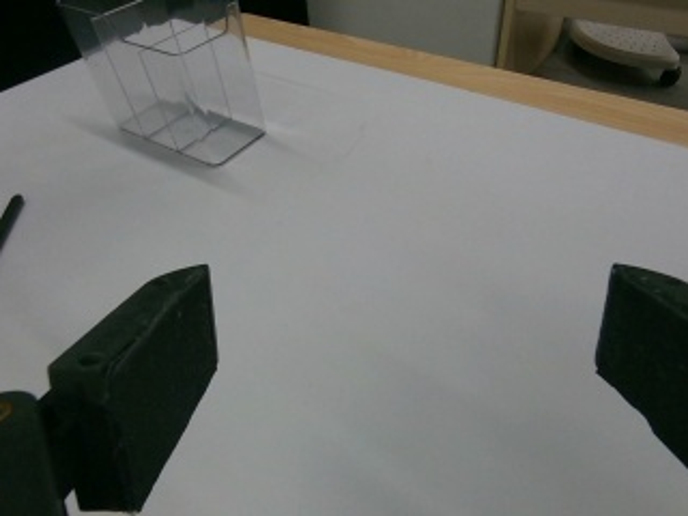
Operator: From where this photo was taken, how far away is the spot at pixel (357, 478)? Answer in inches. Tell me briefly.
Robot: 7.5 in from the camera.
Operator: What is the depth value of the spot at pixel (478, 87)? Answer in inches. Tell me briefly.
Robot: Estimated at 17.6 in.
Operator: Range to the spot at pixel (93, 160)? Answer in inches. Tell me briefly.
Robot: Somewhere near 14.7 in.
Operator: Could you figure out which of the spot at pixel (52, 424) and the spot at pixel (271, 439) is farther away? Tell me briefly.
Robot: Probably the spot at pixel (271, 439).
